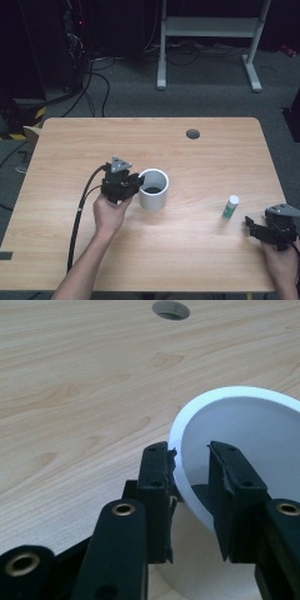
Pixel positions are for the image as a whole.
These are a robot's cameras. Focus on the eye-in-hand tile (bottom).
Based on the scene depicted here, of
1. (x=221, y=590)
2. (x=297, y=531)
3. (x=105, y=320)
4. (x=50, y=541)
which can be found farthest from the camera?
(x=105, y=320)

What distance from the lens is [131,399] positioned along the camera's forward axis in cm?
25.8

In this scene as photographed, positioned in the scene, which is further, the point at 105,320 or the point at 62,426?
the point at 105,320

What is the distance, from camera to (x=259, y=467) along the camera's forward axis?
0.164 m

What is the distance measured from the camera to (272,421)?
0.137 m

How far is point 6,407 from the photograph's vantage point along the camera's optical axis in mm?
237

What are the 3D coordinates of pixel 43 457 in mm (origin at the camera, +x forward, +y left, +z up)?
(212, 80, -5)

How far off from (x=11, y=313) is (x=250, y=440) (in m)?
0.305

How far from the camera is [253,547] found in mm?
75

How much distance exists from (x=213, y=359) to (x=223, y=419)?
19.5cm

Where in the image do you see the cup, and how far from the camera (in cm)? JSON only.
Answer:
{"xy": [286, 444], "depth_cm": 14.2}

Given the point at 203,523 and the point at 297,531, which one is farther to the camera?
the point at 203,523

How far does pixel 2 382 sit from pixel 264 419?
22.6 cm

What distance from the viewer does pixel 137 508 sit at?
2.73 inches

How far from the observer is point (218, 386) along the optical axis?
0.925 ft

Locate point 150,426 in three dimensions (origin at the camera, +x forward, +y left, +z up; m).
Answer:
(0.241, -0.001, 0.020)

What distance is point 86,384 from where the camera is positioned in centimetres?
26.3

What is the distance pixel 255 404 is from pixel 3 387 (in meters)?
0.218
